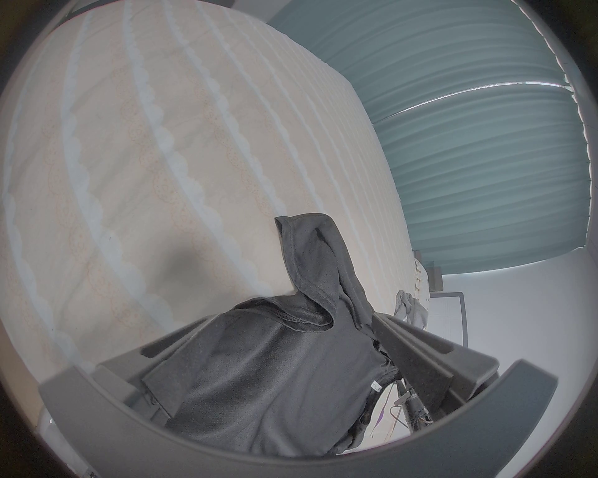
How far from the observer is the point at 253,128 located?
167mm

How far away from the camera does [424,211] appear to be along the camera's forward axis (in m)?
1.258

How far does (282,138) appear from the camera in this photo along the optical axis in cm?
20.3

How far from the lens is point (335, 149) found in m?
0.322

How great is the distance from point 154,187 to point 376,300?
46.2 cm

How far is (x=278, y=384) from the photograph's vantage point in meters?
0.118

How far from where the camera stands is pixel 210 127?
12.8 centimetres

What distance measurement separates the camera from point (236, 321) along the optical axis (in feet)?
0.397

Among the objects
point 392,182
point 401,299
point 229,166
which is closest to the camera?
point 229,166

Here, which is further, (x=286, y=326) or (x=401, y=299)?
(x=401, y=299)

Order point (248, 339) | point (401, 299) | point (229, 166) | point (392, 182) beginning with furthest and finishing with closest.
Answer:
point (392, 182) > point (401, 299) > point (229, 166) > point (248, 339)

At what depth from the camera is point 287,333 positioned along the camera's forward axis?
0.478 feet

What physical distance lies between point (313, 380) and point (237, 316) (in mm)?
145

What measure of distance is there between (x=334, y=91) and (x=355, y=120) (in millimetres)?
142

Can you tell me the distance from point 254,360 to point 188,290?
0.081 metres

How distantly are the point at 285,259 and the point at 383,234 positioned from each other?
43.8cm

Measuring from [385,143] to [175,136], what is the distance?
1.534 meters

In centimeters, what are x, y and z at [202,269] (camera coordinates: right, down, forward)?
(-7.6, 2.4, 11.5)

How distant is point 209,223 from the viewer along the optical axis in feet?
0.406

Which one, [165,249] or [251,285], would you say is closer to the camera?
[165,249]

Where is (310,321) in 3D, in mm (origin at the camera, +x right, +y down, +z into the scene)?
(12, 82, 150)

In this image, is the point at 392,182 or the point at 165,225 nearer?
the point at 165,225

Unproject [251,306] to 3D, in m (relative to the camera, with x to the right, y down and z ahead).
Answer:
(-0.041, 0.058, 0.132)
